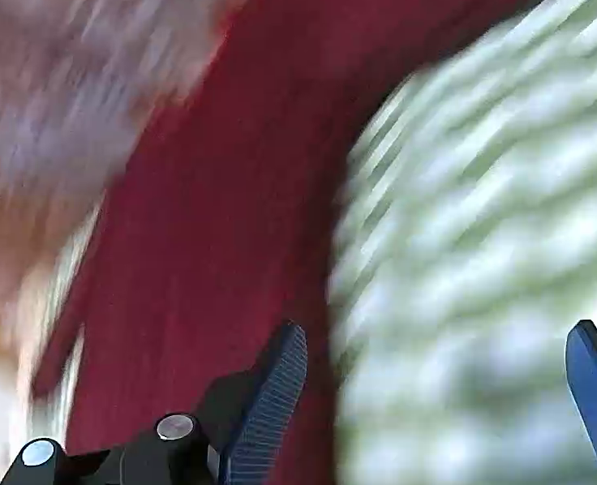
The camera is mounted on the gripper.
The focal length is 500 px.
Need the closer of pixel 419,174 and pixel 195,431 to the camera. Answer: pixel 195,431
How far off is pixel 83,105 from pixel 535,22? Answer: 61.5 cm
Can you tell if pixel 83,105 is closer to the camera than pixel 254,173? Answer: no
How far does the camera sit from pixel 436,465? Answer: 14.5 cm
Say how far pixel 254,173 is from pixel 419,174. Answer: 13.2 cm
What is the depth value of pixel 61,242? Answer: 91.5 cm
Give the depth of pixel 535,22 relative to the camera. Answer: 19.4 cm
how far is pixel 61,242 from pixel 436,465 in real life Answer: 93.0 cm
